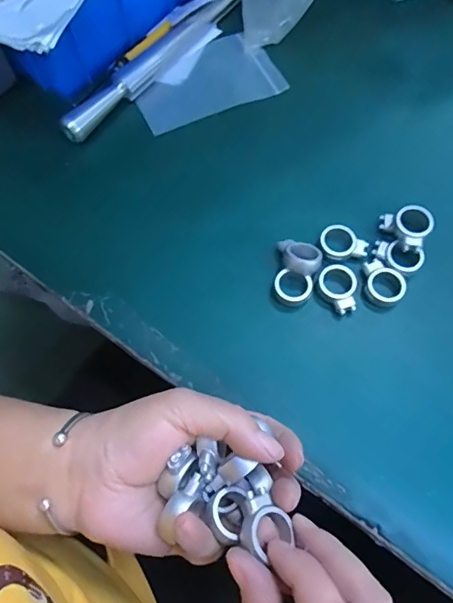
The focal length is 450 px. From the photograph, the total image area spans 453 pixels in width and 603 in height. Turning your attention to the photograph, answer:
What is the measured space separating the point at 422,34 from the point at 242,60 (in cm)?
17.1

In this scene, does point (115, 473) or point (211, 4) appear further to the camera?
point (211, 4)

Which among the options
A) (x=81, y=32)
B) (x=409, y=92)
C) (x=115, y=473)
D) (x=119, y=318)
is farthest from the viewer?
(x=409, y=92)

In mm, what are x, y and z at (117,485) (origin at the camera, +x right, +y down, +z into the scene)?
(-52, 88, 217)

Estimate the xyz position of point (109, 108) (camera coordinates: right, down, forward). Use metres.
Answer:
(-0.095, -0.157, 0.370)

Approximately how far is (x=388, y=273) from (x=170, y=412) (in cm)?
18.4

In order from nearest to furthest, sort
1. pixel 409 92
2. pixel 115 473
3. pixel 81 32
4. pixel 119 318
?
pixel 115 473, pixel 119 318, pixel 81 32, pixel 409 92

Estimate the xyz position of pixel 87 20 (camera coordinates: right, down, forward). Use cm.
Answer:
(-10.7, -21.6, 34.9)

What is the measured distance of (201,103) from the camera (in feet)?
1.262

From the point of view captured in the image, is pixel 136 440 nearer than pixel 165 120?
Yes

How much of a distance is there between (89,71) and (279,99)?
0.161 m

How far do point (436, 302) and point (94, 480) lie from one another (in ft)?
0.980

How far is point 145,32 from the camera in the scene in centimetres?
40.4

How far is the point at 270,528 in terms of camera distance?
21.1cm

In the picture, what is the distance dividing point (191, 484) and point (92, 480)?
48 mm

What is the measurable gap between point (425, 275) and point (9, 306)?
1104 millimetres

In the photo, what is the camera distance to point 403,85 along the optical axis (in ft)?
1.302

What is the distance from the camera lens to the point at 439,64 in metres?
0.410

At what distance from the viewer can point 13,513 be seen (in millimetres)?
226

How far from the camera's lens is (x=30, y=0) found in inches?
11.75

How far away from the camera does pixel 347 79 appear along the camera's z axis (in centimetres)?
39.5

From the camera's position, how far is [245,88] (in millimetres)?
388

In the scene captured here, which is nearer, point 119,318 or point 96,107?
point 119,318
